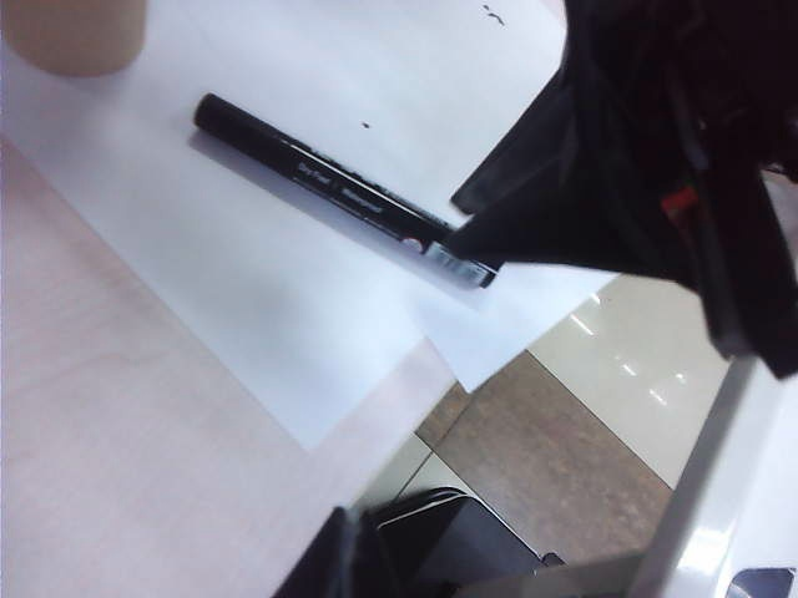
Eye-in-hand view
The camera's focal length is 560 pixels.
Given the marker and the white paper sheet at pixel (308, 304), the closer one to the gripper is the white paper sheet.
